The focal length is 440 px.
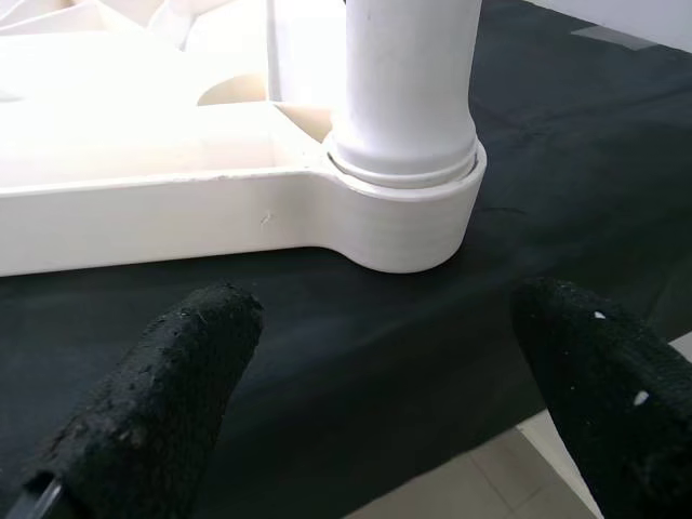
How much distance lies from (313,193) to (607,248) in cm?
12.4

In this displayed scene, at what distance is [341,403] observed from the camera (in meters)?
0.146

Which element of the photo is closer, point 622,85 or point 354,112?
point 354,112

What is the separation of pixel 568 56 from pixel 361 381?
0.330 meters

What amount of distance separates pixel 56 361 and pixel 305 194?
0.320 feet

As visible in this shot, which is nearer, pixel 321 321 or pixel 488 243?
pixel 321 321

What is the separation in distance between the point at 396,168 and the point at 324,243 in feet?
0.153

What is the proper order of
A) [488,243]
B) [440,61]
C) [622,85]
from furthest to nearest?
[622,85], [488,243], [440,61]

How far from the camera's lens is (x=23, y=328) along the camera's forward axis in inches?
5.91

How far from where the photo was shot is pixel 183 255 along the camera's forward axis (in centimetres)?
17.1

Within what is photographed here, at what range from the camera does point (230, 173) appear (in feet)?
0.493

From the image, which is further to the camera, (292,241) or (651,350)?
(292,241)

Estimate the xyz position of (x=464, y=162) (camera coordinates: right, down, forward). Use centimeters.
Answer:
(3.7, -3.2, 14.4)

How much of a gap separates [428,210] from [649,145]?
17.1 cm

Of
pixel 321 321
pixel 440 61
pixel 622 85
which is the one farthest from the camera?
pixel 622 85

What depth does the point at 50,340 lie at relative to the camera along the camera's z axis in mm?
147

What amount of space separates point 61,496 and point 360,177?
0.395ft

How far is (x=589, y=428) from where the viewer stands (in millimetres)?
72

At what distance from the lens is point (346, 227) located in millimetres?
164

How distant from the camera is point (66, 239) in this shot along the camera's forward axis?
0.527 ft

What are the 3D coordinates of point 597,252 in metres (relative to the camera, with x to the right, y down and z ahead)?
(0.101, -0.004, 0.183)

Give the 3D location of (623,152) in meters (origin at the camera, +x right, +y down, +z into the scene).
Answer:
(0.144, -0.058, 0.235)

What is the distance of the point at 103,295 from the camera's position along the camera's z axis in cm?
16.0
